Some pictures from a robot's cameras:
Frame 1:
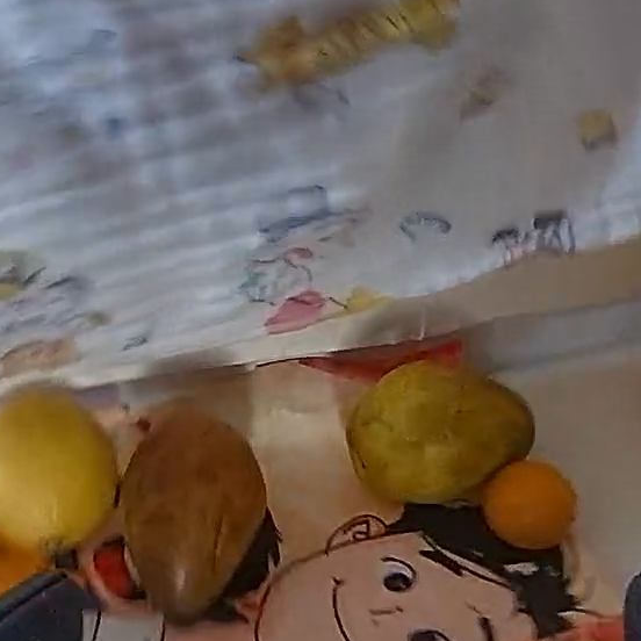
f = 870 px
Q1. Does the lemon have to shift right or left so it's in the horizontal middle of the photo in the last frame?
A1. right

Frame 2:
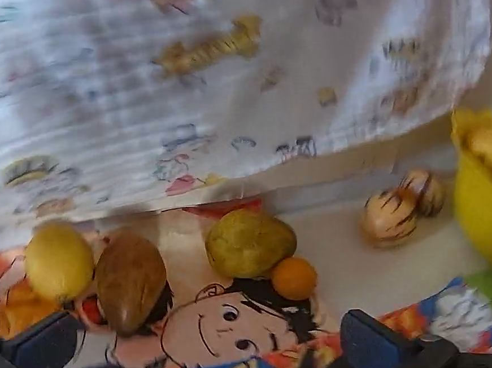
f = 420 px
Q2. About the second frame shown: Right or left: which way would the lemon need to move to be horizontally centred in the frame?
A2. right

